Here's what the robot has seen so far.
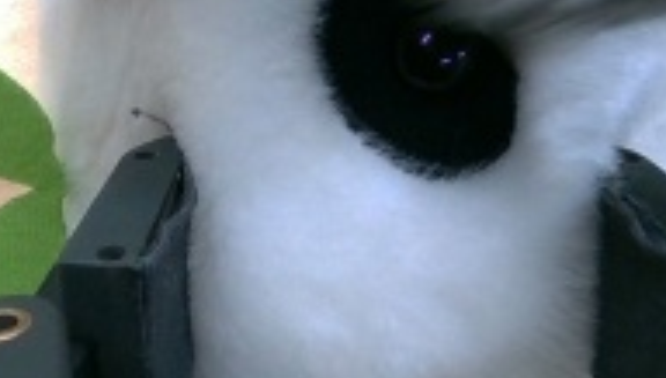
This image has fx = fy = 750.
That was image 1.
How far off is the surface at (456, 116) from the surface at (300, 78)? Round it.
2cm

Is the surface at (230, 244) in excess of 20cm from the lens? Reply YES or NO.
NO

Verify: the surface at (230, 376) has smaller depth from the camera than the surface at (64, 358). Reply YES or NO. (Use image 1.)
NO

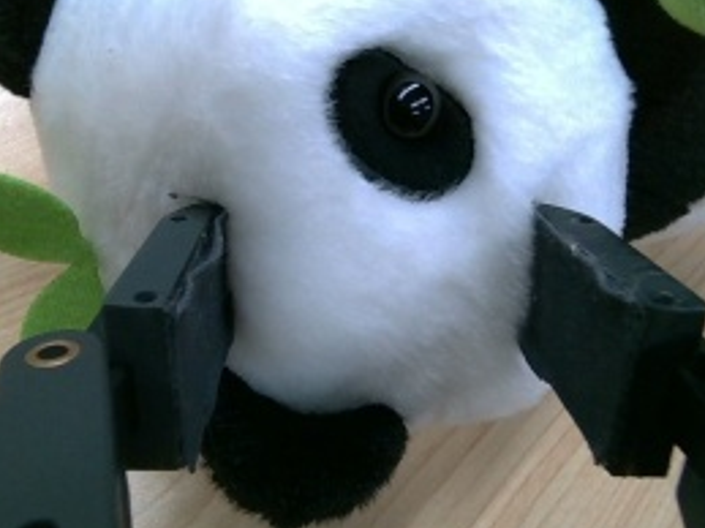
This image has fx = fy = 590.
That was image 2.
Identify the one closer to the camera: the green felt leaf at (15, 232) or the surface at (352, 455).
The surface at (352, 455)

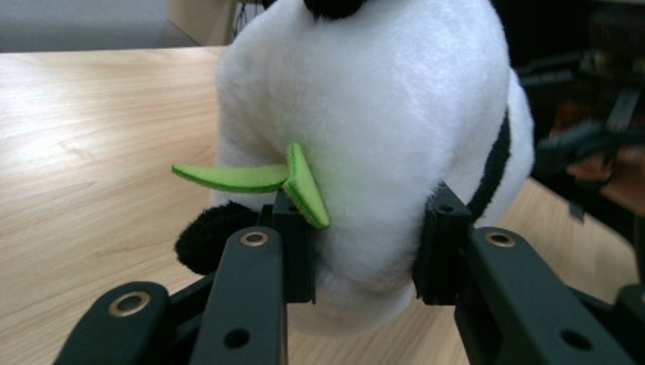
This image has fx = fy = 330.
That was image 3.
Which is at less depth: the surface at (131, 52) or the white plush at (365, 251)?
The white plush at (365, 251)

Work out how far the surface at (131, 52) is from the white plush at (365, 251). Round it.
40cm

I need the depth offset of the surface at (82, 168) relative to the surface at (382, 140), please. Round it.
16cm

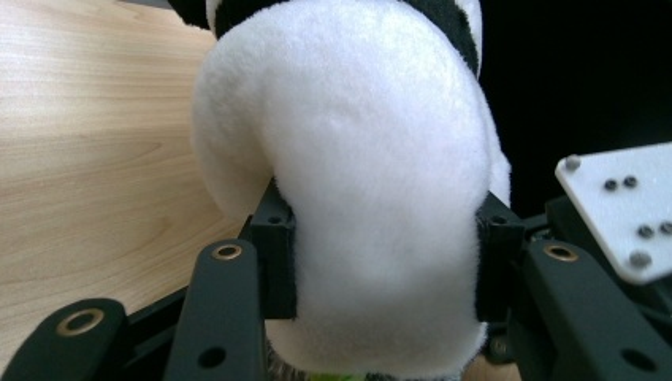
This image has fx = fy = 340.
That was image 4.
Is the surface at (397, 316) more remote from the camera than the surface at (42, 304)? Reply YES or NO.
NO

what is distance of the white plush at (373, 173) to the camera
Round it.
8cm

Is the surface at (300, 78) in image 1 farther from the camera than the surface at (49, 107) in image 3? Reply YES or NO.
NO

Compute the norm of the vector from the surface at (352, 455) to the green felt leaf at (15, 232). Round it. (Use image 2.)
8cm

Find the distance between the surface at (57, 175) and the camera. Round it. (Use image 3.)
22cm

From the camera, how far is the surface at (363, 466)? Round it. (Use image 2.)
10cm

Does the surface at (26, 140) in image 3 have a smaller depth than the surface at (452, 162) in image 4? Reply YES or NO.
NO

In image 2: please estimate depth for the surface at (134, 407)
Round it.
7cm

